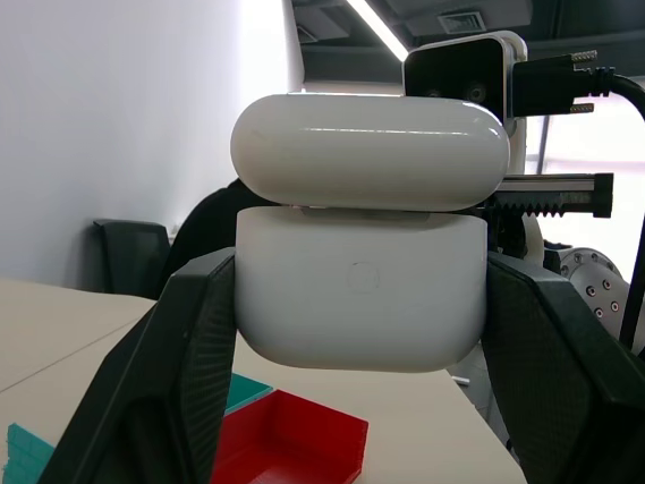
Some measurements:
Q: Camera distance of the spot at (508, 322)? Answer in a sentence.
A: It's about 80 mm away.
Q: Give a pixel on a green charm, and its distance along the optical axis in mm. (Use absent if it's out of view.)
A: absent
Q: So how far away from us is the white case @ (363, 303) in this picture? Tell me briefly. (Use absent if it's out of view.)
A: Estimated at 84 mm.
